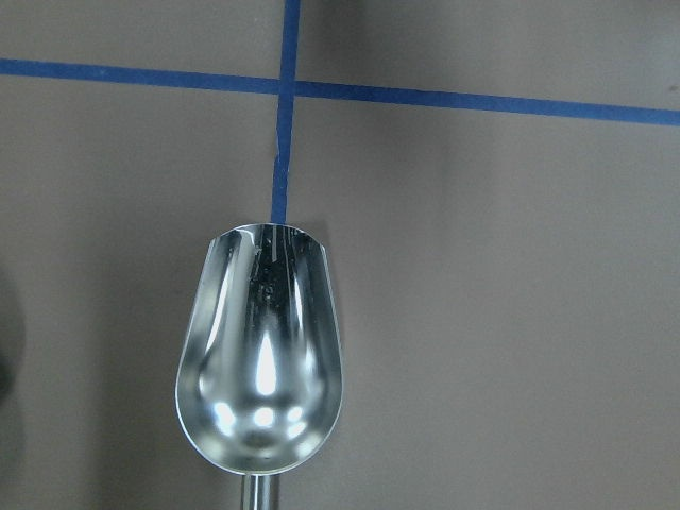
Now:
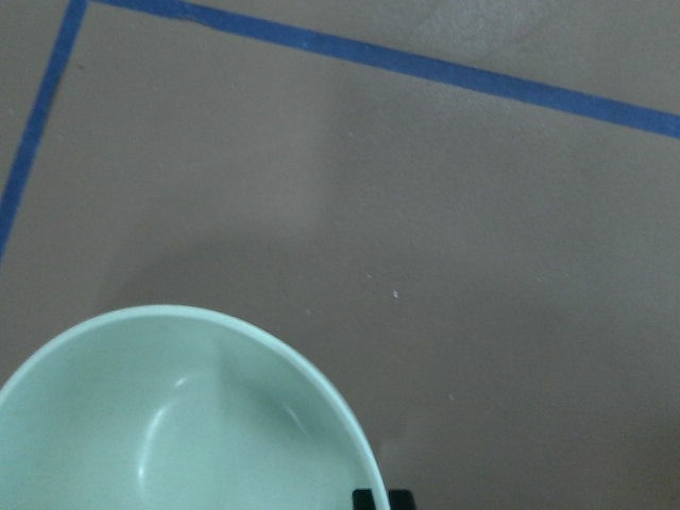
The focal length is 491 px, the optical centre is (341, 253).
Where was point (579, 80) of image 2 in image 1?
[25, 49]
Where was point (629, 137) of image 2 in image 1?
[64, 84]
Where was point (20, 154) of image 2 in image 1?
out of view
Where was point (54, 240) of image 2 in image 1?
out of view
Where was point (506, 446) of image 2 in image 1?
[24, 298]
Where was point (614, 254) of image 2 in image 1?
[68, 164]
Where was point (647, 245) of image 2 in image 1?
[88, 154]
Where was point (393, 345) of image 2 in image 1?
out of view
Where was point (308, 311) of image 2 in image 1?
out of view
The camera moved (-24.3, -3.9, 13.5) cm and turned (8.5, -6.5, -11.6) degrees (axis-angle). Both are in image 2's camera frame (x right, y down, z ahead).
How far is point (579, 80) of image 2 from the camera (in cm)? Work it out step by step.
Match in image 1: (25, 49)
Lens distortion: small
With the camera's turn undone = (25, 49) rotated by (-8.5, 6.5, 11.6) degrees = (147, 92)
Disparity in x = 147 - 579 = -432 px
Pixels from centre = 147 - 341 = -194 px
Depth = (focal length * move right - pixels from centre * move ahead) / disparity = (491 * (-24.3) - (-194) * 13.5) / (-432) = (-11931.3 - (-2619)) / (-432) = -9312.3 / (-432) = 21.6 cm
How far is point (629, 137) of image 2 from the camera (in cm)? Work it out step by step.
Match in image 1: (64, 84)
Lens distortion: small
With the camera's turn undone = (64, 84) rotated by (-8.5, 6.5, 11.6) degrees = (171, 127)
Disparity in x = 171 - 629 = -458 px
Pixels from centre = 171 - 341 = -170 px
Depth = (focal length * move right - pixels from centre * move ahead) / disparity = (491 * (-24.3) - (-170) * 13.5) / (-458) = (-11931.3 - (-2295)) / (-458) = -9636.3 / (-458) = 21.0 cm
